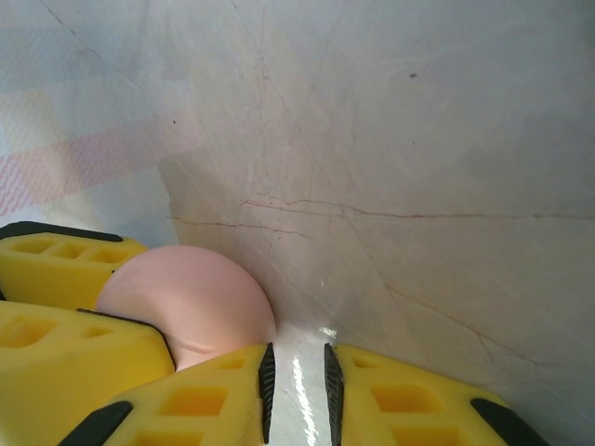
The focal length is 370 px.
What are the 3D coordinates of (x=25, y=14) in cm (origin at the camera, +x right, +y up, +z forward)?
(-9.7, 7.6, 13.1)

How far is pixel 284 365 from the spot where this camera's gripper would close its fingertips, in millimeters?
22

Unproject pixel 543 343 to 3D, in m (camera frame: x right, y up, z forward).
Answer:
(0.038, -0.018, 0.055)

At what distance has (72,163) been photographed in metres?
0.166

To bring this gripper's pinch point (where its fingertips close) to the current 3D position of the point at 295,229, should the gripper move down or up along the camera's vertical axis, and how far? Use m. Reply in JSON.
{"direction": "up", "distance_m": 0.034}

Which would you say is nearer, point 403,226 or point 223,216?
point 403,226

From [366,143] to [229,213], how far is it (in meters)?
0.048

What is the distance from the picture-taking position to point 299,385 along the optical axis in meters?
0.111

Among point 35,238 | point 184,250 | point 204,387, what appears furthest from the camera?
point 35,238

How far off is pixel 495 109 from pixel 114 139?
119 mm

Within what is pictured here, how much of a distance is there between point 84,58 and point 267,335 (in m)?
0.104

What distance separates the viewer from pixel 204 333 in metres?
0.086

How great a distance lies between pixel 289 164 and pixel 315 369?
0.059m

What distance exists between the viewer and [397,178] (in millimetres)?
60

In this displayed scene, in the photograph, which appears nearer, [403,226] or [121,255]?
[403,226]

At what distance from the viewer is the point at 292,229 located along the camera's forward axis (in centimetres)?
8.3

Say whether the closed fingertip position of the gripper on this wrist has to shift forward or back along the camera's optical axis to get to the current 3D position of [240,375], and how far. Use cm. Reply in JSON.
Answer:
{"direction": "back", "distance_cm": 2.1}

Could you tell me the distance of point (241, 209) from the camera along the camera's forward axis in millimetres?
93

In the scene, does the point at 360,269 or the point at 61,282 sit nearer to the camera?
the point at 360,269

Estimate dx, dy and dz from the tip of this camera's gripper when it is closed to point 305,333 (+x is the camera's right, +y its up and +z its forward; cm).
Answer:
(0.2, 0.6, 0.4)

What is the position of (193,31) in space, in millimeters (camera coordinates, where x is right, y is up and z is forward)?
(-21, 41, 77)

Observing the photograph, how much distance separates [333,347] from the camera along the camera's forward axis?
8.6cm

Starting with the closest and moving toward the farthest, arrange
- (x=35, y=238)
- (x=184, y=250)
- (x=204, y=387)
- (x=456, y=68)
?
(x=456, y=68)
(x=204, y=387)
(x=184, y=250)
(x=35, y=238)

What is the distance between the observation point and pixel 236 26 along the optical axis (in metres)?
0.069

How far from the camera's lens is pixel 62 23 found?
0.379 feet

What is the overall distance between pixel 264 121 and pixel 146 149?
56mm

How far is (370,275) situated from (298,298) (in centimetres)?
2.6
